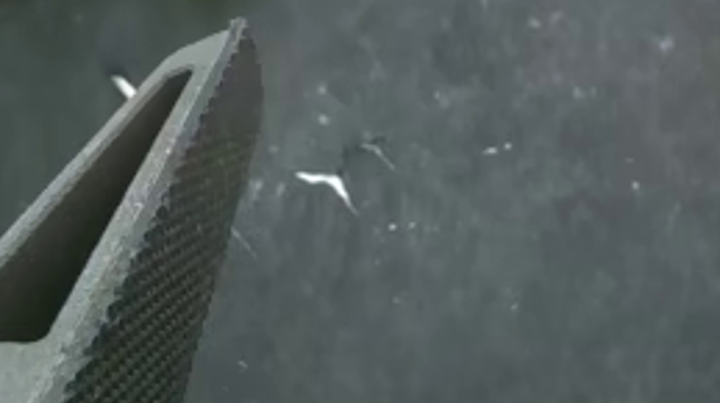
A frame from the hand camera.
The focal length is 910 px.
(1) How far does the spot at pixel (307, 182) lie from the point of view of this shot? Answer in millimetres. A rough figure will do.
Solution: approx. 340 mm
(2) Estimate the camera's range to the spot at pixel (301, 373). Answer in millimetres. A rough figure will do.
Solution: approx. 307 mm
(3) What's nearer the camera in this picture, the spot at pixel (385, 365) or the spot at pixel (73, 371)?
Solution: the spot at pixel (73, 371)
